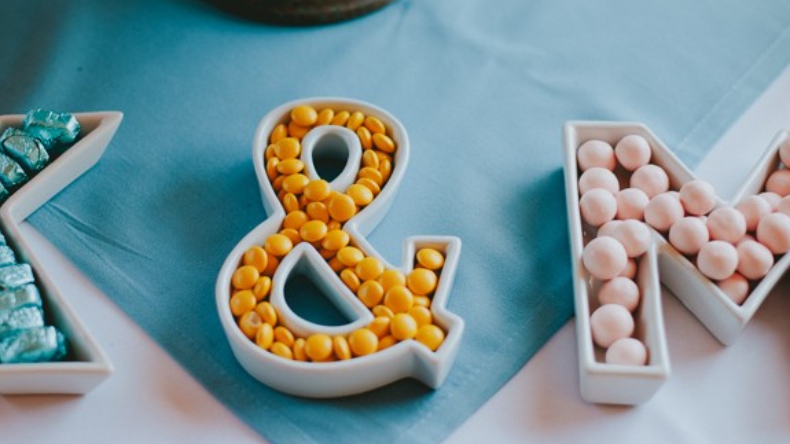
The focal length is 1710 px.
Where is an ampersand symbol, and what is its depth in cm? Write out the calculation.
Location: (337, 260)
Opposite edges: (312, 101), (356, 392)
Apparent size = √((356 - 312)² + (392 - 101)²) = 294 px
Actual size ≈ 14.9 cm
Depth = focal length × actual size / apparent size = 1710 × 14.9 / 294 = 86.7 cm
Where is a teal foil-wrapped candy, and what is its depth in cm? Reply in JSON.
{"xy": [32, 347], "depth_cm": 82.8}
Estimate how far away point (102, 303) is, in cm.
88.9
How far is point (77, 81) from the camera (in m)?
0.973
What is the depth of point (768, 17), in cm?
100.9
